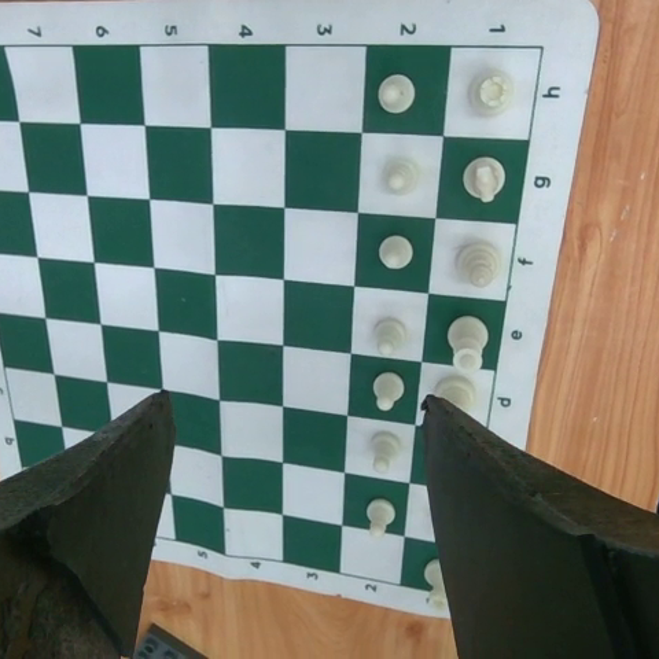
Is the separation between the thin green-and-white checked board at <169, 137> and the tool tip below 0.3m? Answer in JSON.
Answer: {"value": true}
